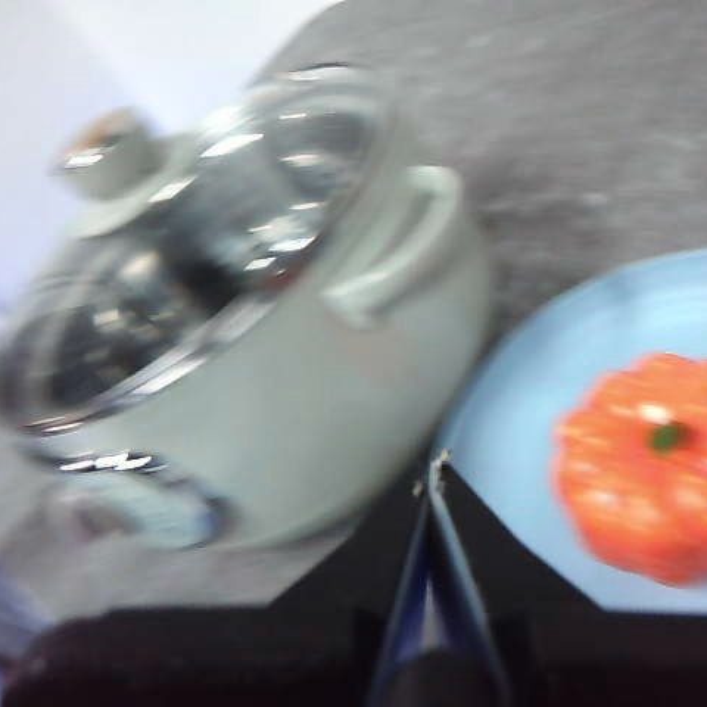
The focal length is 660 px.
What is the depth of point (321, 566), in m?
0.09
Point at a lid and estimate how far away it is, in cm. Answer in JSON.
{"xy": [168, 198], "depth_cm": 29.9}
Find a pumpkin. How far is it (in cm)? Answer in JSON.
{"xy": [675, 470], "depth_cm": 21.1}
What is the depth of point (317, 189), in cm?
40.2
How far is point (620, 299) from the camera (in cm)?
32.1
